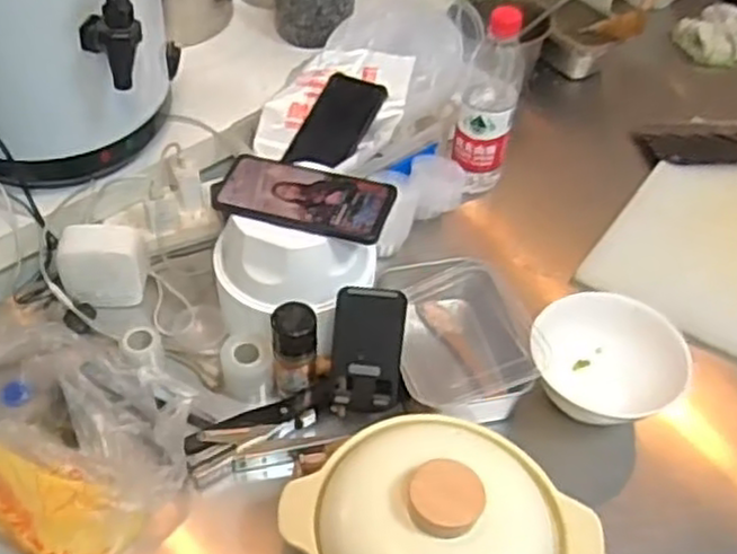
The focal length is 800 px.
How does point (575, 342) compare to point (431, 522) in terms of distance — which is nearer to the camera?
point (431, 522)

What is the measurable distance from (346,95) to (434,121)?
127 millimetres

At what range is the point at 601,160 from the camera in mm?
1272

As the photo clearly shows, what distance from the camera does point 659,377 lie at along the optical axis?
81.5 centimetres

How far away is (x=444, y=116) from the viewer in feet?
3.359

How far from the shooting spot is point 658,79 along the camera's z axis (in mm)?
1424

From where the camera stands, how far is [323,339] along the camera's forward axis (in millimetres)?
798

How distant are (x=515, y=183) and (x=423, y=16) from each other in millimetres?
341

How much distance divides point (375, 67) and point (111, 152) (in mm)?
348

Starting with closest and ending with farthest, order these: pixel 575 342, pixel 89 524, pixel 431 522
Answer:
pixel 431 522 → pixel 89 524 → pixel 575 342

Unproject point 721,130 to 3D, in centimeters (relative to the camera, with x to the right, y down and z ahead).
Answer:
(45.0, -18.5, 114.3)

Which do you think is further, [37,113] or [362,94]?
[362,94]

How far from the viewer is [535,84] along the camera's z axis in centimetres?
124.7

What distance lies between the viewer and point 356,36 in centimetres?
105.8

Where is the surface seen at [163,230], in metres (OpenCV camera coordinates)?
(-0.249, -0.054, 0.936)

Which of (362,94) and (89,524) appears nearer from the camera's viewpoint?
(89,524)

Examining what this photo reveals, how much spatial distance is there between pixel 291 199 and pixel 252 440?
9.29 inches

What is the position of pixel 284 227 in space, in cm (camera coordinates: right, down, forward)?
(-8.4, -4.5, 75.4)

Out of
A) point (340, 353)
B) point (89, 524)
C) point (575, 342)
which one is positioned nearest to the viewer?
point (89, 524)

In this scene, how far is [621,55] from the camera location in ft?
4.718

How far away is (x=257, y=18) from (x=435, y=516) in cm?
83.5

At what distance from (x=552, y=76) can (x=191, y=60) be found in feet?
1.718

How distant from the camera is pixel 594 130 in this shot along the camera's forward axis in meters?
1.262
